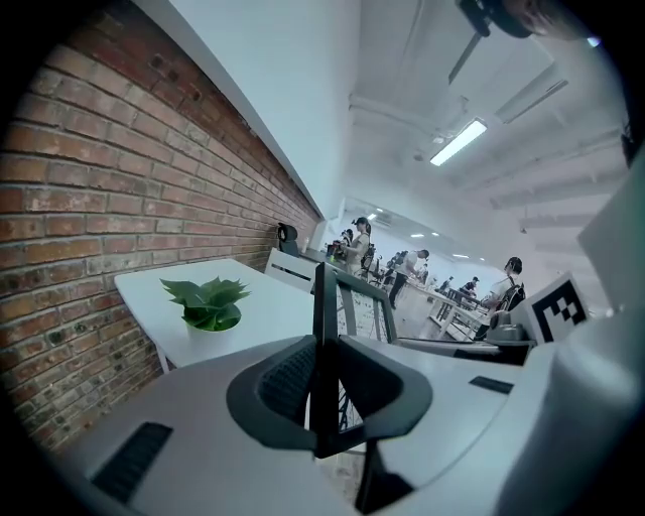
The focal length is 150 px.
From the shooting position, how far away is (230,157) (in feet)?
1.87

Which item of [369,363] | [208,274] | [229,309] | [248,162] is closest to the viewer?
[369,363]

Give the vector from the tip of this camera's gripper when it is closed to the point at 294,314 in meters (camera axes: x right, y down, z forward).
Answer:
(-0.115, 0.145, 0.418)

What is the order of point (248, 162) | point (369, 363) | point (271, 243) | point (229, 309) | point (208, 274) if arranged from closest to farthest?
point (369, 363)
point (229, 309)
point (208, 274)
point (248, 162)
point (271, 243)

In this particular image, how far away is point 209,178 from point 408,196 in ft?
11.48

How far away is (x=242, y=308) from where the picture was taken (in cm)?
44.4

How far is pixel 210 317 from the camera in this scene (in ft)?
0.64

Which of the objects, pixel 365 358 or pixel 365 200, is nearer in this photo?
pixel 365 358

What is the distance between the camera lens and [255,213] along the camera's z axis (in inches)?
37.98

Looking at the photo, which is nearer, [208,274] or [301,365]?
[301,365]

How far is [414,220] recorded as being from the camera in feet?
9.85

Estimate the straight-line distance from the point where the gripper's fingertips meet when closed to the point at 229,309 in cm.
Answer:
23.5

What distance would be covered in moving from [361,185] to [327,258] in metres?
1.89

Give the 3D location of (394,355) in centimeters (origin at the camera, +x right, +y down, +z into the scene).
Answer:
(4.0, 5.4, 7.4)

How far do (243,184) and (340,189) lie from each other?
9.145 feet

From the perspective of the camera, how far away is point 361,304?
5.54 inches

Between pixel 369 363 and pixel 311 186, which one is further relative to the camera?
pixel 311 186

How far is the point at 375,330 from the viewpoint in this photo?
0.14 meters

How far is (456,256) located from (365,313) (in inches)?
205.22

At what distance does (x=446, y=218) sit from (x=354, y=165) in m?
2.41

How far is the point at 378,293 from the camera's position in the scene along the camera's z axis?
0.16m

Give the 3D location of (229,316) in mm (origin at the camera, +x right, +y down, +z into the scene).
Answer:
(-165, 99, 232)

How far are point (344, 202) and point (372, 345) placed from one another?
4.14m

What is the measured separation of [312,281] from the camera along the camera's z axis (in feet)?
3.50

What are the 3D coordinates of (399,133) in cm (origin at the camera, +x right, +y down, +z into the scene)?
(120.8, -204.3, 189.3)

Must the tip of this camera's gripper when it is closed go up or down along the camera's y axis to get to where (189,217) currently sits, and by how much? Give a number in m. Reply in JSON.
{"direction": "up", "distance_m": 0.231}

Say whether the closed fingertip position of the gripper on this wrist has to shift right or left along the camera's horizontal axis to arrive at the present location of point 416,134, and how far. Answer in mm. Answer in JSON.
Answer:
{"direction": "right", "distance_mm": 1329}
